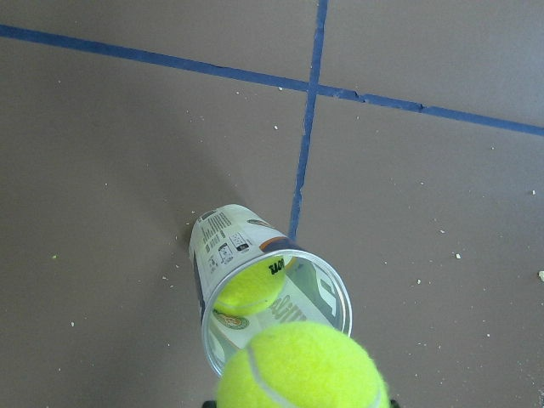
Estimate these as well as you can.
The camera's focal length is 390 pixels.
depth of the held ball at (297, 368)
A. 7 centimetres B. 15 centimetres
B. 15 centimetres

Check which of point (147, 118) and the tube at (223, 248) is farther from the camera.
A. point (147, 118) B. the tube at (223, 248)
A. point (147, 118)

Relative to the camera, is point (314, 18) nearer than point (463, 315)?
A. Yes B. No
A. Yes

What's the additional depth of point (295, 158) compared with point (327, 301)?
A. 9 centimetres B. 16 centimetres C. 56 centimetres D. 30 centimetres
B. 16 centimetres

